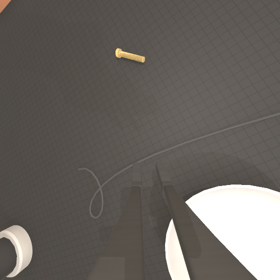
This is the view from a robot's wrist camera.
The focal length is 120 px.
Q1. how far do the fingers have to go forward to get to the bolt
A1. 4.4 in

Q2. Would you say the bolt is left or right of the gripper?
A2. Left

